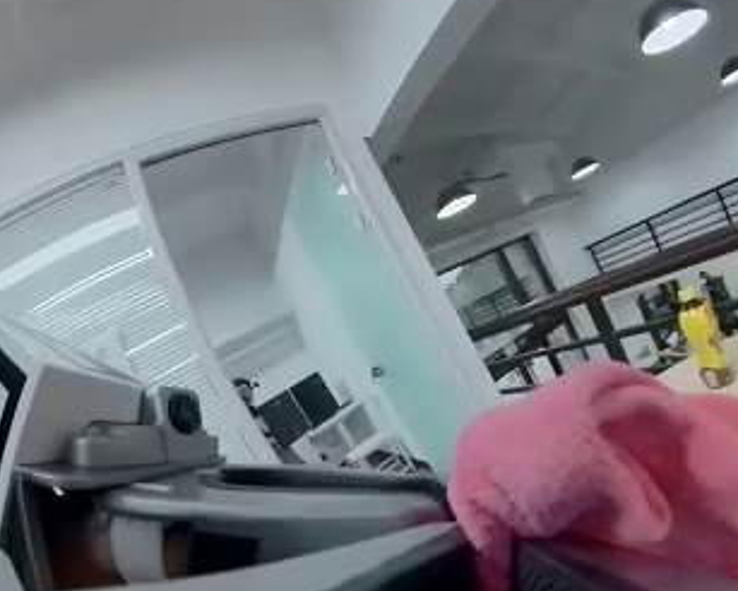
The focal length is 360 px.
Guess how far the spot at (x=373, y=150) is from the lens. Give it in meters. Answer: 2.251 meters
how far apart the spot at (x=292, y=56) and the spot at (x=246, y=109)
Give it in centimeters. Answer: 48.4 centimeters
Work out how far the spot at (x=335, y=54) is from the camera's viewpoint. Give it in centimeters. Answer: 219.9 centimeters
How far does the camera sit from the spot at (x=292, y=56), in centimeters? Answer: 213.8 centimeters
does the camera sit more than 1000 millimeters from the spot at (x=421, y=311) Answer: yes
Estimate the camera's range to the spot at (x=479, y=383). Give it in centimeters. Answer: 184.5 centimeters
